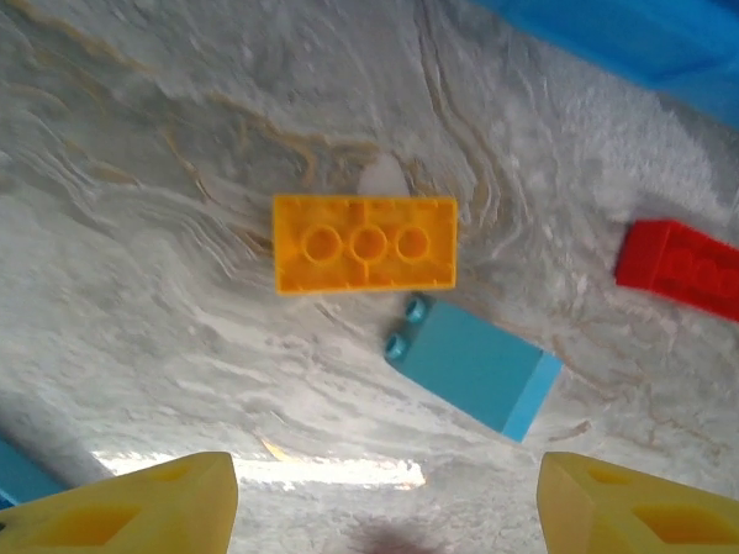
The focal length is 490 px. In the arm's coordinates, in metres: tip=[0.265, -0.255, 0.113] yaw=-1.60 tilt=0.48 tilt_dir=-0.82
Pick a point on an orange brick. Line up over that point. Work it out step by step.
Orange brick: at (364, 242)
Going straight down, the gripper lands at: (296, 361)
Error right in the picture ≈ 0.020 m
Error up in the picture ≈ 0.045 m
Picture right, in the arm's axes = (cos(yaw), sin(yaw)) = (cos(-1.60), sin(-1.60)) = (-0.029, -1.000)
Picture up, in the arm's axes = (-sin(yaw), cos(yaw)) = (1.000, -0.029)
Move = error right * picture right + error up * picture up = 0.020 * (-0.029, -1.000) + 0.045 * (1.000, -0.029) = (0.044, -0.021) m
New position = tip + move = (0.265, -0.255) + (0.044, -0.021) = (0.309, -0.276) m
Distance to move = sqrt(0.044^2 + (-0.021)^2) = 0.049 m
Lined up already (within 0.02 m)? 0.049 >= 0.02, so no
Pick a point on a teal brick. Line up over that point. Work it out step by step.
Teal brick: at (473, 365)
Going straight down, the gripper lands at: (296, 361)
Error right in the picture ≈ 0.055 m
Error up in the picture ≈ 0.002 m
Picture right, in the arm's axes = (cos(yaw), sin(yaw)) = (cos(-1.60), sin(-1.60)) = (-0.029, -1.000)
Picture up, in the arm's axes = (-sin(yaw), cos(yaw)) = (1.000, -0.029)
Move = error right * picture right + error up * picture up = 0.055 * (-0.029, -1.000) + 0.002 * (1.000, -0.029) = (0.000, -0.055) m
New position = tip + move = (0.265, -0.255) + (0.000, -0.055) = (0.265, -0.310) m
Distance to move = sqrt(0.000^2 + (-0.055)^2) = 0.055 m
Lined up already (within 0.02 m)? 0.055 >= 0.02, so no
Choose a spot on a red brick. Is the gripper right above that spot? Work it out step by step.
Red brick: at (689, 270)
Going straight down, the gripper lands at: (296, 361)
Error right in the picture ≈ 0.166 m
Error up in the picture ≈ 0.032 m
Picture right, in the arm's axes = (cos(yaw), sin(yaw)) = (cos(-1.60), sin(-1.60)) = (-0.029, -1.000)
Picture up, in the arm's axes = (-sin(yaw), cos(yaw)) = (1.000, -0.029)
Move = error right * picture right + error up * picture up = 0.166 * (-0.029, -1.000) + 0.032 * (1.000, -0.029) = (0.027, -0.167) m
New position = tip + move = (0.265, -0.255) + (0.027, -0.167) = (0.292, -0.422) m
Distance to move = sqrt(0.027^2 + (-0.167)^2) = 0.169 m
Lined up (within 0.02 m)? 0.169 >= 0.02, so no
